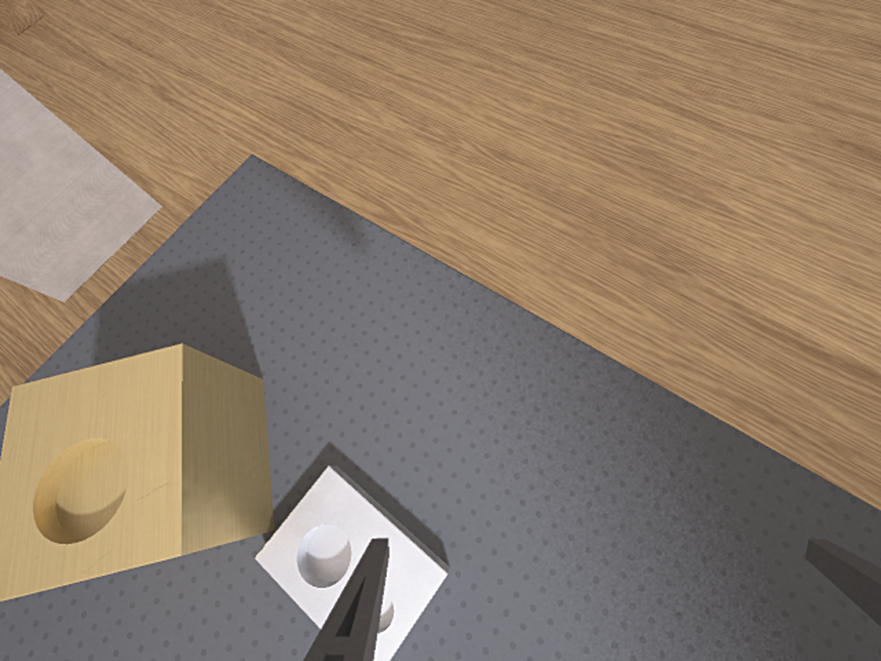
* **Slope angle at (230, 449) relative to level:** 90°
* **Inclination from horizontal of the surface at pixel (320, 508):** 0°
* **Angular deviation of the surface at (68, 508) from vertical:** 90°
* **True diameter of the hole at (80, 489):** 4.1 centimetres
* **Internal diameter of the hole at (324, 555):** 2.9 centimetres
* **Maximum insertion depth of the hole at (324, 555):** 1.2 centimetres
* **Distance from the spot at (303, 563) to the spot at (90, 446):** 11.6 centimetres
